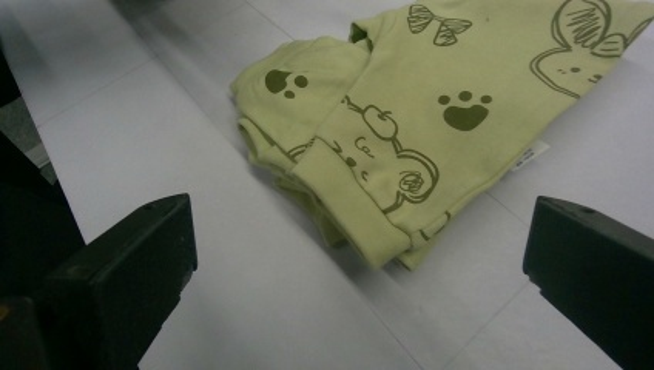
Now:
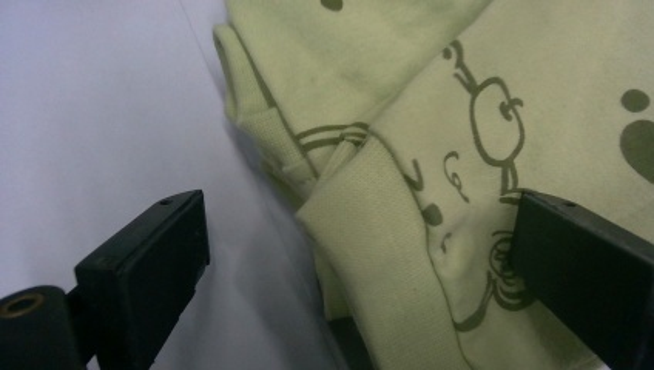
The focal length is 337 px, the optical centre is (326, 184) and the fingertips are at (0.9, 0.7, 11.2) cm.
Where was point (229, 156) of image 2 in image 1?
[254, 186]
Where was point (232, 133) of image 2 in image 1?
[254, 173]
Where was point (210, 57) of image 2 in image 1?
[234, 139]
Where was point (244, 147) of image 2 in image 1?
[262, 178]
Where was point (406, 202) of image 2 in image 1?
[336, 158]
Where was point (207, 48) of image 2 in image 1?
[229, 135]
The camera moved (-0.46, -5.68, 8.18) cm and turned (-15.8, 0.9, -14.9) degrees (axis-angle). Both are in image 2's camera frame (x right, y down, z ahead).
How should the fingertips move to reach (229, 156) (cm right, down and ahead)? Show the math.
In image 1: (254, 186)
Lens distortion: small
Without the rotation = (254, 186) rotated by (15.8, -0.9, 14.9) degrees = (260, 71)
Shift in y = 71 − 156 = -85 px
Pixels from centre = 71 − 184 = -113 px
Depth = (focal length × move down − pixels from centre × move ahead) ÷ shift = (337 × (-5.68) − (-113) × 8.18) ÷ (-85) = (-1914.16 − (-924.34)) ÷ (-85) = -989.82 ÷ (-85) = 11.6 cm
Right of the camera = (x − centre x) × depth ÷ focal length = (229 − 326) × 11.6 ÷ 337 = -3.3 cm
Down from the camera = (y − centre y) × depth ÷ focal length = (156 − 184) × 11.6 ÷ 337 = -1.0 cm
From the fingertips = (right, down, depth) − fingertips = (-3.3, -1.0, 11.6) − (0.9, 0.7, 11.2) = (-4.2, -1.7, 0.4) cm
Between the fingers? maybe
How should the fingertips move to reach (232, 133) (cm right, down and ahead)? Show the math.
In image 1: (254, 173)
Lens distortion: small
Without the rotation = (254, 173) rotated by (15.8, -0.9, 14.9) degrees = (262, 57)
Shift in y = 57 − 133 = -76 px
Pixels from centre = 57 − 184 = -127 px
Depth = (focal length × move down − pixels from centre × move ahead) ÷ shift = (337 × (-5.68) − (-127) × 8.18) ÷ (-76) = (-1914.16 − (-1038.86)) ÷ (-76) = -875.3 ÷ (-76) = 11.5 cm
Right of the camera = (x − centre x) × depth ÷ focal length = (232 − 326) × 11.5 ÷ 337 = -3.2 cm
Down from the camera = (y − centre y) × depth ÷ focal length = (133 − 184) × 11.5 ÷ 337 = -1.7 cm
From the fingertips = (right, down, depth) − fingertips = (-3.2, -1.7, 11.5) − (0.9, 0.7, 11.2) = (-4.1, -2.4, 0.3) cm
Between the fingers? no
